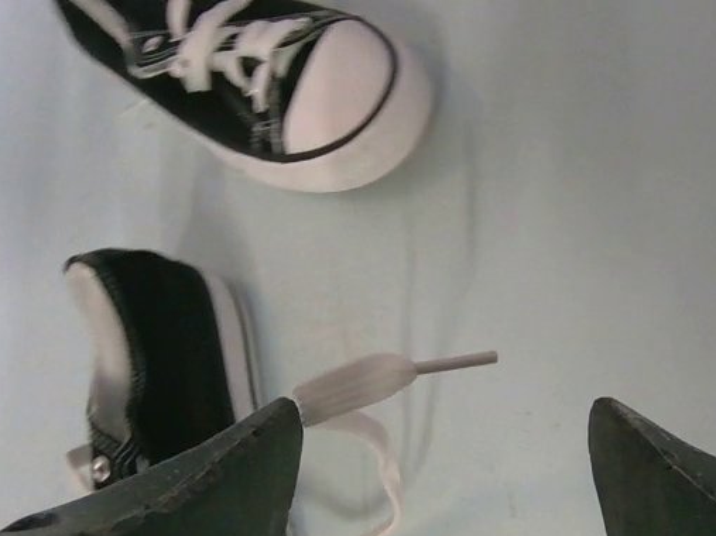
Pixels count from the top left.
the shoe near (283, 78) L-R distance from jaws - left: 3 in
remaining TCP advance to the shoe near (283, 78) - 8 in
